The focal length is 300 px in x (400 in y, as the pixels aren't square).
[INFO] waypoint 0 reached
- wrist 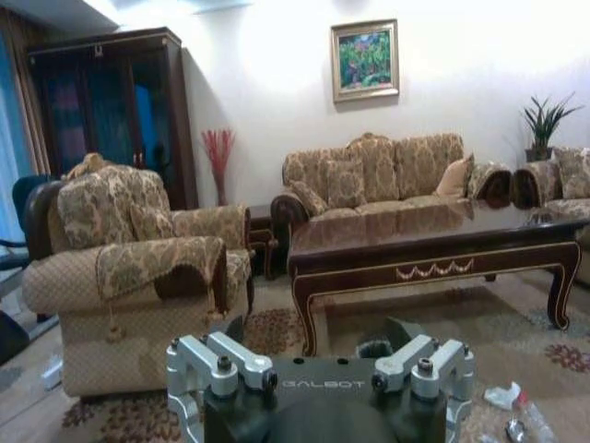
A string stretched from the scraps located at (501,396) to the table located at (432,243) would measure 63 centimeters.
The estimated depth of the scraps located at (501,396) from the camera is 133 centimeters.
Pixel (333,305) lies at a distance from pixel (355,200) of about 113 centimeters.
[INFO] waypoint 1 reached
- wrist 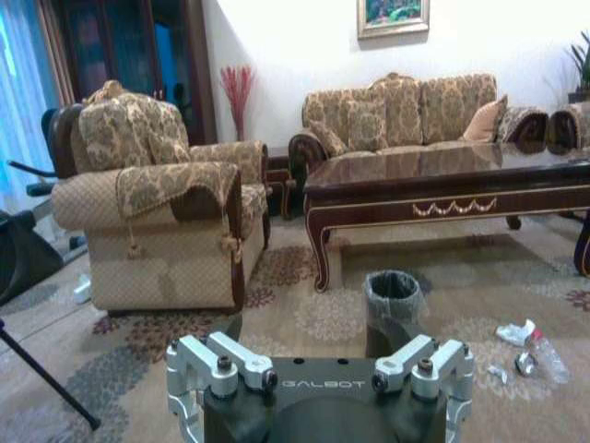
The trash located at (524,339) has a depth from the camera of 128 centimeters.
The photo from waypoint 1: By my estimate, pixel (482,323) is 144 centimeters from the camera.
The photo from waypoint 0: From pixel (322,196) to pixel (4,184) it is 327 centimeters.
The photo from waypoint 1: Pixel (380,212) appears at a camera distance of 171 centimeters.
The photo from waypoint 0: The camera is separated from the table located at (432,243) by 169 centimeters.
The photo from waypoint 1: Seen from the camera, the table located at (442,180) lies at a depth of 162 centimeters.
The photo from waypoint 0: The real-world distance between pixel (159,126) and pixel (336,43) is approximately 217 centimeters.
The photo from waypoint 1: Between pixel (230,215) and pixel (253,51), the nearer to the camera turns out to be pixel (230,215).
